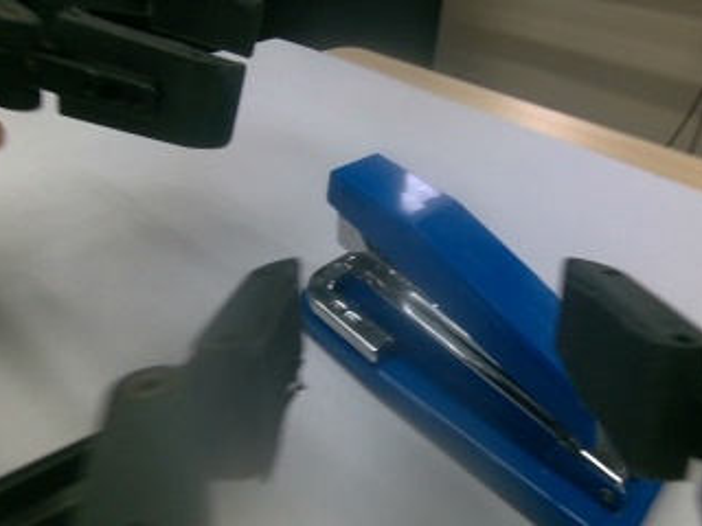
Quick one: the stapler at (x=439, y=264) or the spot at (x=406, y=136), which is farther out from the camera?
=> The spot at (x=406, y=136).
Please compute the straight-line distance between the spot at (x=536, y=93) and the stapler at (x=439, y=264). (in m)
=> 1.407 m.
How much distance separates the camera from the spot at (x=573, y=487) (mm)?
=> 123 mm.
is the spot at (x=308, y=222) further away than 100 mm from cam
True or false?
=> True.
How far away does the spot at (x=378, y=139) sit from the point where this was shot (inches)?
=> 12.4 in.
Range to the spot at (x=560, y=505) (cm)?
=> 12.2 cm.
